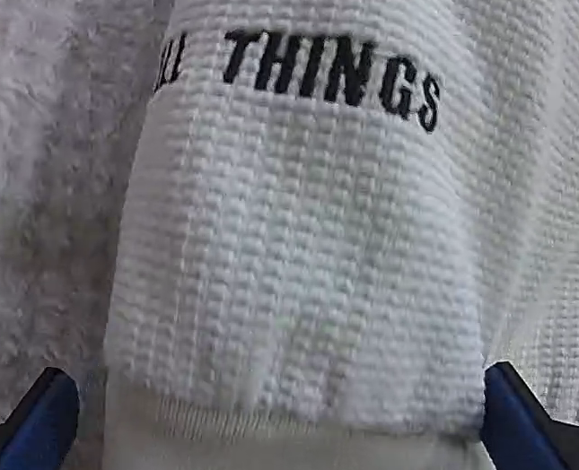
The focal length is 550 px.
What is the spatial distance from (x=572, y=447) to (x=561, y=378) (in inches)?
2.32

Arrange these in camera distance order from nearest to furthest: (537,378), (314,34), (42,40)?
1. (314,34)
2. (42,40)
3. (537,378)

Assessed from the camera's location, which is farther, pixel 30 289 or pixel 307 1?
pixel 30 289

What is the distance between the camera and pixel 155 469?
98 millimetres

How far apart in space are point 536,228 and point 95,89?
0.105 metres

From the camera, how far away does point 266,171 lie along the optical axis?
3.41 inches

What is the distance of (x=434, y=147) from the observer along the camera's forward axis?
9.0 centimetres

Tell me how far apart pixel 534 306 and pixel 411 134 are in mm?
68

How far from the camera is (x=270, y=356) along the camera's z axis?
88 mm

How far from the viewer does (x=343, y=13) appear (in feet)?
0.274

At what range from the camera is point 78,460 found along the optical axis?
129 millimetres

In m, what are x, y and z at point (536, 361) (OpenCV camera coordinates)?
(0.066, 0.034, 0.133)

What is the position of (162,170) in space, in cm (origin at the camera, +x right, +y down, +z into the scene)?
(-2.1, -1.1, 8.9)

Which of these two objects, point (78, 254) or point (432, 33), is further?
point (78, 254)

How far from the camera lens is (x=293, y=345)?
8.9 cm

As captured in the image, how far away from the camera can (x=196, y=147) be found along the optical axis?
0.086 m

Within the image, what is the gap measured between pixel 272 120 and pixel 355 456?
0.212ft

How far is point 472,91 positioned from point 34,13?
0.096 meters

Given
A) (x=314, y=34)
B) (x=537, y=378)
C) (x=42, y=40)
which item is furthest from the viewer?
(x=537, y=378)

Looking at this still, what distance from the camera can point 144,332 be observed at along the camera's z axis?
90mm

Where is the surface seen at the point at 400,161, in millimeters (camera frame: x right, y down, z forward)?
(18, -12, 86)

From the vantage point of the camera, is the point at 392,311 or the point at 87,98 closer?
the point at 392,311
